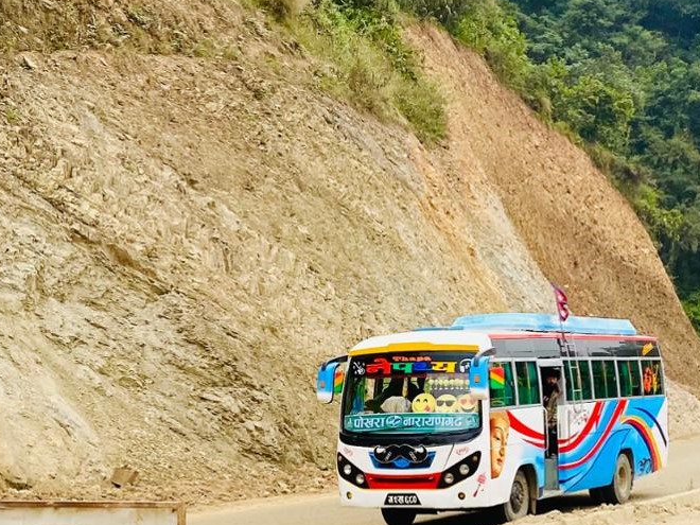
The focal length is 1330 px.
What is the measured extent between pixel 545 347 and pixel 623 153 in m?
43.3

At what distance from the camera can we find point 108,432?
70.5ft

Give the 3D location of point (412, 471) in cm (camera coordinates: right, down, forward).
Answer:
(80, 270, 1723)

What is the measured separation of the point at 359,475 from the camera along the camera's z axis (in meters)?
17.6

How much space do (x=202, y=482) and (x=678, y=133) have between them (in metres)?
50.9

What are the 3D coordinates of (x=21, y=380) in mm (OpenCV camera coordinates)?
(-4765, 1760, 20664)

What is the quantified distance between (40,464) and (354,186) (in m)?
13.6

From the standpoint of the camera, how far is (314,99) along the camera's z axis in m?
32.6

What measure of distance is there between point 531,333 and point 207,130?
11.3 meters

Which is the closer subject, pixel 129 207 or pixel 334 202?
pixel 129 207

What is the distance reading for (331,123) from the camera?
107 ft

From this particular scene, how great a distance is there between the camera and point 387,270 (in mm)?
30273

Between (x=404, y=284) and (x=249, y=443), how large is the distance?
8102 millimetres

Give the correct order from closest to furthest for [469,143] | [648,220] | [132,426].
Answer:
[132,426] < [469,143] < [648,220]

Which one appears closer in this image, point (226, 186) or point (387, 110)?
point (226, 186)

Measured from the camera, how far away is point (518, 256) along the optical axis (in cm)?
4085

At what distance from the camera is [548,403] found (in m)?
18.9

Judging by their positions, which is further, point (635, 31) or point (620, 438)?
point (635, 31)

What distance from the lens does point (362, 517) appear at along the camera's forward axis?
19.3 m

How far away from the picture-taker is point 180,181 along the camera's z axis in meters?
26.5

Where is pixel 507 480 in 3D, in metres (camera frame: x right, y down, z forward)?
(2.10, 2.92, 17.66)

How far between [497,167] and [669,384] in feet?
32.8

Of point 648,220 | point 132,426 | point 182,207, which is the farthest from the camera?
point 648,220
